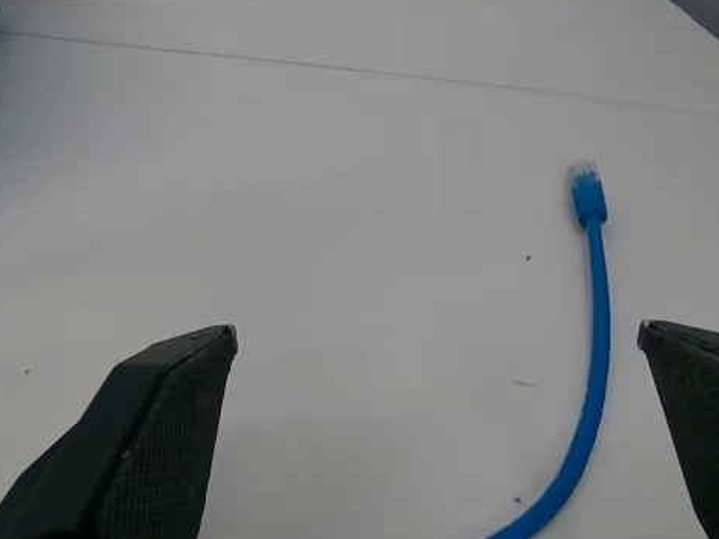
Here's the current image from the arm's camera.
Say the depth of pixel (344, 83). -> 0.306 metres
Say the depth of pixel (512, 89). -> 0.328 metres
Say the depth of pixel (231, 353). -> 0.101 metres
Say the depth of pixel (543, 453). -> 0.152 metres
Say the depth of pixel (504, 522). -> 0.137 metres
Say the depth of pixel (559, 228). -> 0.228 metres
